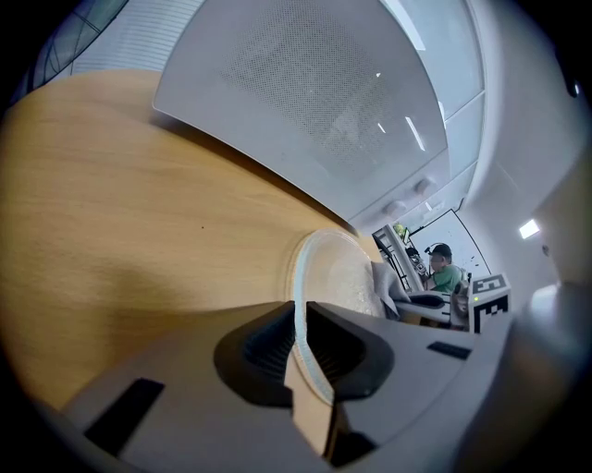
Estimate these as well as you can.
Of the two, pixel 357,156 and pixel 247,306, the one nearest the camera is pixel 247,306.
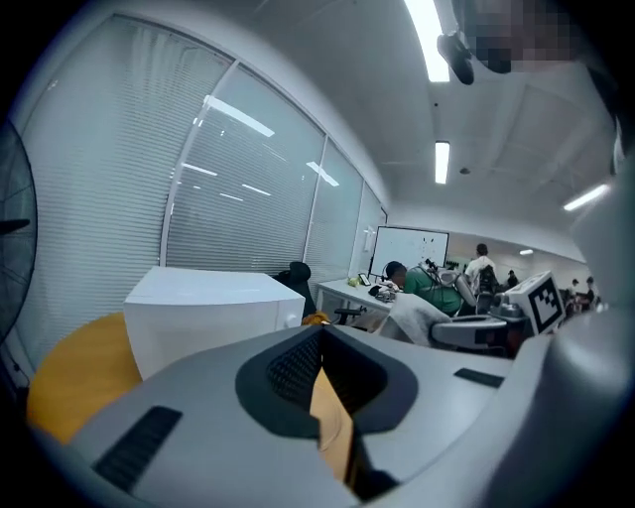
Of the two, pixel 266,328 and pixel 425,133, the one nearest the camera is pixel 266,328.
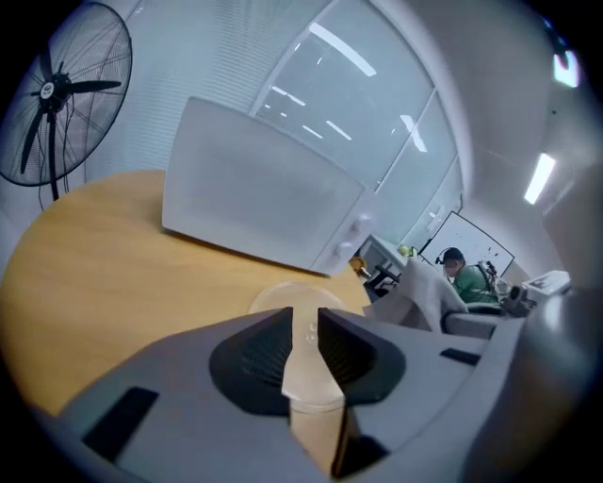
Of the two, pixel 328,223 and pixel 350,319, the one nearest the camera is pixel 350,319.
